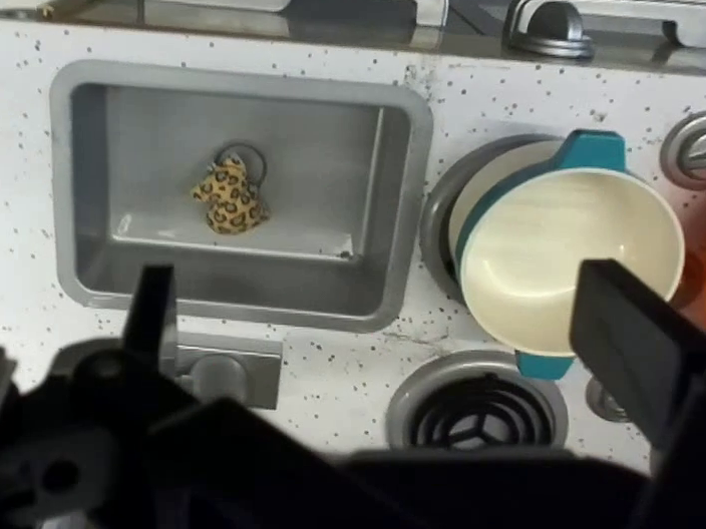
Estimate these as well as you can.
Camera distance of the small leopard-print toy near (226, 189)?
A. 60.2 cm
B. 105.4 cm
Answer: A.
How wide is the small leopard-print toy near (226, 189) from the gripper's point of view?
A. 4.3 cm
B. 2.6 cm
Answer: A.
